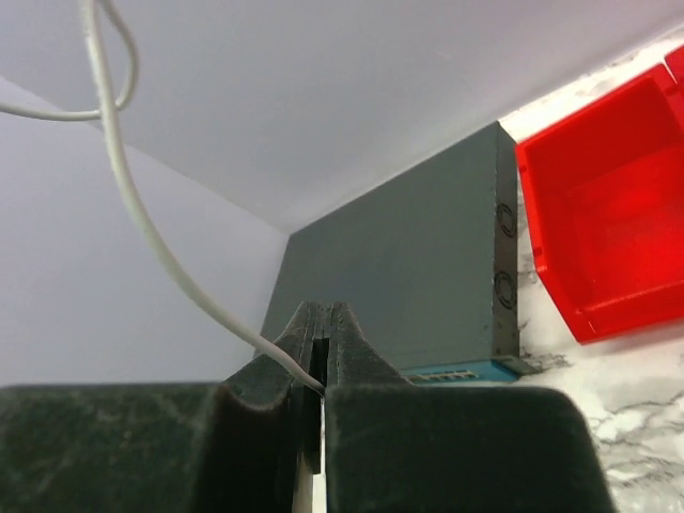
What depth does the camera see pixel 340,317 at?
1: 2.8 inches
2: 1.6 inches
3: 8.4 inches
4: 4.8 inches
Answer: 4
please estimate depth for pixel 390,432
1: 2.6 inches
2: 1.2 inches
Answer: 2
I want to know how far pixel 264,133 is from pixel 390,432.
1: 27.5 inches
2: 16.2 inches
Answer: 1
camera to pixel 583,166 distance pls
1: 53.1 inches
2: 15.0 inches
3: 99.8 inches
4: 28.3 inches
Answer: 2
